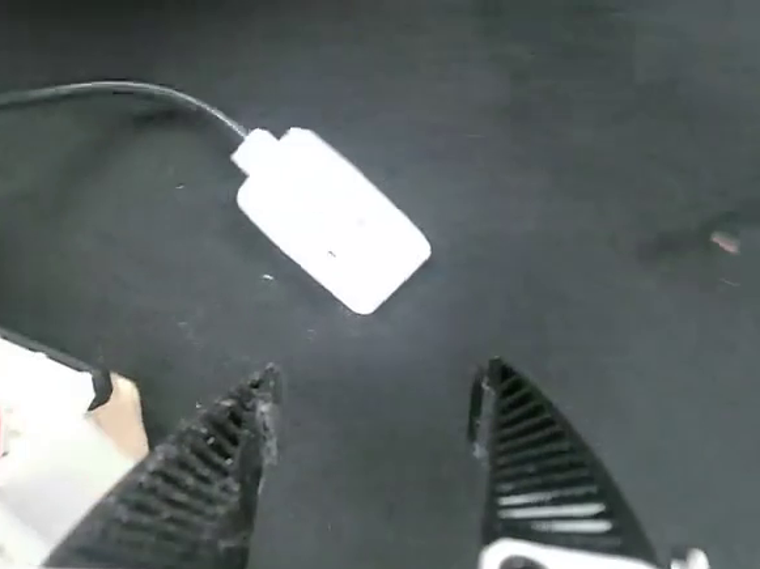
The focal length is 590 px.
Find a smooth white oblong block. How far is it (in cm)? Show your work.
Position in the image: (332, 220)
Edges: (244, 138), (399, 286)
Apparent size = sqrt((399 - 244)^2 + (286 - 138)^2) = 214 px
Physical size ≈ 6.7 cm
Depth = focal length * physical size / apparent size = 590 * 6.7 / 214 = 18.5 cm
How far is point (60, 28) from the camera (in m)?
0.158
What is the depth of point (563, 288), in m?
0.199
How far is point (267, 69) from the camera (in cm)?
16.6
